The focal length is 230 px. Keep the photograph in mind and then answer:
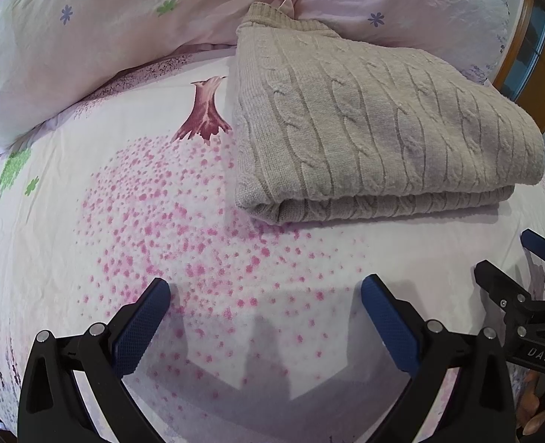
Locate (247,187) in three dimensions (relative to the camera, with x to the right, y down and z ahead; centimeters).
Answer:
(-1.0, -1.3, 9.0)

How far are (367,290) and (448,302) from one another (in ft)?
0.189

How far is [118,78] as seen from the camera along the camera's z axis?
17.5 centimetres

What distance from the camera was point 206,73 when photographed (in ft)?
0.560

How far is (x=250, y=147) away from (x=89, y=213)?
11.2cm

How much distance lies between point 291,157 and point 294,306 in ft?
0.212

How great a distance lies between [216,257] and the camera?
10.7cm

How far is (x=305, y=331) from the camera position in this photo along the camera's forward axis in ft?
0.310

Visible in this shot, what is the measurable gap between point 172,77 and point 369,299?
23.0cm

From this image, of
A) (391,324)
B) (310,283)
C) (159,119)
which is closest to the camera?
(391,324)

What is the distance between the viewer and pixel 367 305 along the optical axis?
9.5cm

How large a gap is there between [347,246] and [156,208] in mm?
103

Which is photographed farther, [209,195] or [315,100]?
[209,195]

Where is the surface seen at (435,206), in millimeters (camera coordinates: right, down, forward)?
(98, -8, 113)

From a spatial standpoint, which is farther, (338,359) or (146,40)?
(146,40)

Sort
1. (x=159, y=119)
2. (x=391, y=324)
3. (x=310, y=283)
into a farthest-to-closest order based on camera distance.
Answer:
(x=159, y=119)
(x=310, y=283)
(x=391, y=324)

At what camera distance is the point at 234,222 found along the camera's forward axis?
114 millimetres

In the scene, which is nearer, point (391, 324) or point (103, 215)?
point (391, 324)

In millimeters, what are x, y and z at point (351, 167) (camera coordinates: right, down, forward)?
(33, -22, 90)

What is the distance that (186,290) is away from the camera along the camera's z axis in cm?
10.0

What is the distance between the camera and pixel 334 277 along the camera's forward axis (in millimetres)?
105

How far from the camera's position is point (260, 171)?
89 mm

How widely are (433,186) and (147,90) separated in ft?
0.751
